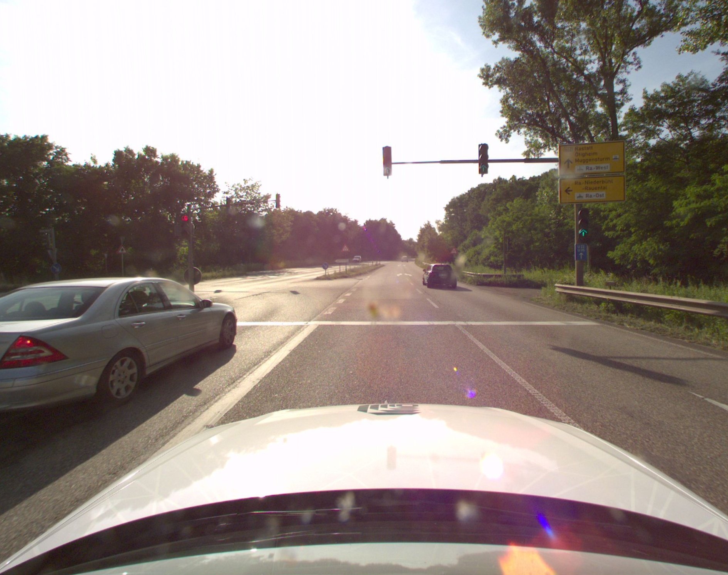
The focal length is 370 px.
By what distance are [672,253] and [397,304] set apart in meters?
21.8

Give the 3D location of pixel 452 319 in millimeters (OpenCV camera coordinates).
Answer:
(2389, 831, 9883)

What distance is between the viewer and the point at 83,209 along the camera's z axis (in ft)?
132

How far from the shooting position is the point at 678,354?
19.6 feet

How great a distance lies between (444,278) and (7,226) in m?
42.4

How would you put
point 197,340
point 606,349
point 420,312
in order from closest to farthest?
1. point 197,340
2. point 606,349
3. point 420,312

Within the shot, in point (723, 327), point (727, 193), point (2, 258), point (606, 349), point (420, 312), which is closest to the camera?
point (606, 349)

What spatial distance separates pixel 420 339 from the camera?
747 cm

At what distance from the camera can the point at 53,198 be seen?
35.7 metres

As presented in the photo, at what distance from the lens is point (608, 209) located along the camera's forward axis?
29423mm

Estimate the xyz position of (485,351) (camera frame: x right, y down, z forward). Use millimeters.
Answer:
(2099, 1069, 6356)

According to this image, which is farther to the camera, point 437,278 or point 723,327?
point 437,278

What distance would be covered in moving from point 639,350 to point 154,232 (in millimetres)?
46289

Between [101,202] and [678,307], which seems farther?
[101,202]

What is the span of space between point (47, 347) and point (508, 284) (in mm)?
22846

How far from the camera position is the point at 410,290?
19804mm

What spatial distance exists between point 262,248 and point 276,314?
161 ft

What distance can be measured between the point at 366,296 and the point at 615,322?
9.80m

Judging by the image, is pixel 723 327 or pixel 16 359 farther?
pixel 723 327

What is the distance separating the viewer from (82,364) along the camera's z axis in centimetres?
389

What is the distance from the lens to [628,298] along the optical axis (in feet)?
31.8

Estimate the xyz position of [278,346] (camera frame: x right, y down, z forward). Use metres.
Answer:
(-1.57, 1.07, 7.10)

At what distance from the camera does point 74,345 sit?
382cm
